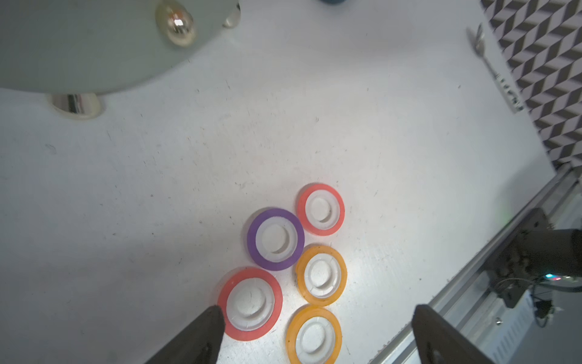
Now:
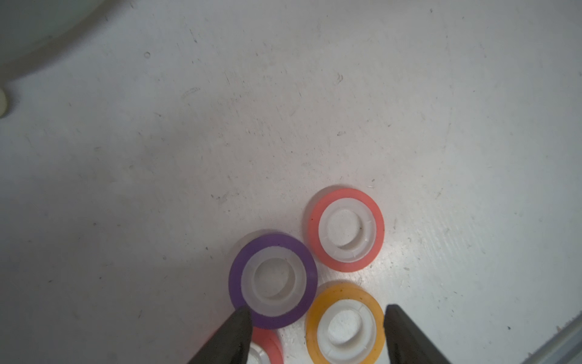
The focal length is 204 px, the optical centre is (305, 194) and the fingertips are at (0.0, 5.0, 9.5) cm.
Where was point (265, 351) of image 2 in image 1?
[270, 284]
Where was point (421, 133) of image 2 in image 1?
[364, 156]
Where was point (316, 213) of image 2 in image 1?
[303, 198]
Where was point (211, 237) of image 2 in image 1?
[234, 210]
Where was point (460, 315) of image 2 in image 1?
[391, 270]
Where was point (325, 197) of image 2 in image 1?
[308, 189]
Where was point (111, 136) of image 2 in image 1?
[169, 138]
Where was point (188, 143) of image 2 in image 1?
[221, 148]
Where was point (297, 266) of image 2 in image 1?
[291, 231]
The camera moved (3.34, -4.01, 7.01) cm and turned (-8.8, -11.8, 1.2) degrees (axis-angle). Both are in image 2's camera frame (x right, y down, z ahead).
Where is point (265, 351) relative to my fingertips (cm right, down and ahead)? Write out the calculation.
Same point in image 1: (270, 284)
Lens distortion: small
With the camera's turn undone = (270, 284) rotated by (8.8, 11.8, -1.2) degrees = (315, 248)
Parallax in y = 248 - 351 = -103 px
Pixels from centre = 248 - 194 = 54 px
Depth = (focal length * move down - pixels from centre * move ahead) / parallax = (204 * (-4.01) - 54 * 7.01) / (-103) = (-818.04 - 378.54) / (-103) = -1196.58 / (-103) = 11.6 cm
Right of the camera ~ -2.4 cm
Down from the camera ~ 8.3 cm
Offset = (right, down, depth) - fingertips = (-2.4, 8.3, 11.6) - (0.0, 5.0, 9.5) = (-2.4, 3.3, 2.1) cm
Between the fingers? no
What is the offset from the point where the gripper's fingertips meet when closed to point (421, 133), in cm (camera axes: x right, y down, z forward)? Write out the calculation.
Same point in image 1: (364, 156)
Lens distortion: small
With the camera's turn undone = (364, 156) rotated by (8.8, 11.8, -1.2) degrees = (416, 115)
Parallax in y = 115 - 133 = -18 px
Pixels from centre = 115 - 194 = -79 px
Depth = (focal length * move down - pixels from centre * move ahead) / parallax = (204 * (-4.01) - (-79) * 7.01) / (-18) = (-818.04 - (-553.79)) / (-18) = -264.25 / (-18) = 14.7 cm
Right of the camera ~ 8.3 cm
Down from the camera ~ -4.1 cm
Offset = (right, down, depth) - fingertips = (8.3, -4.1, 14.7) - (0.0, 5.0, 9.5) = (8.3, -9.1, 5.2) cm
Between the fingers? no
